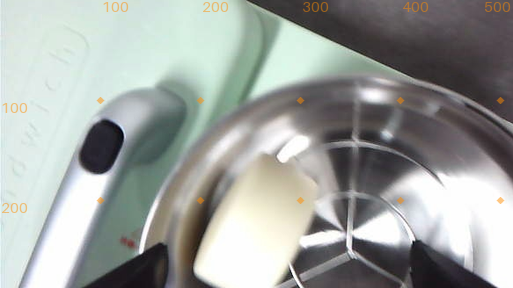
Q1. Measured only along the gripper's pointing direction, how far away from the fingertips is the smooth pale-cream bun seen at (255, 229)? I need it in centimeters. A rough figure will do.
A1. Roughly 3 centimetres

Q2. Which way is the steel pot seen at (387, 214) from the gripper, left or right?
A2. Right

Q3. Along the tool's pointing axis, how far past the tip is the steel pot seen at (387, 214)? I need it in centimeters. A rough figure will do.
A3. Roughly 6 centimetres

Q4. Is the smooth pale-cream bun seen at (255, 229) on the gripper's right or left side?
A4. Left

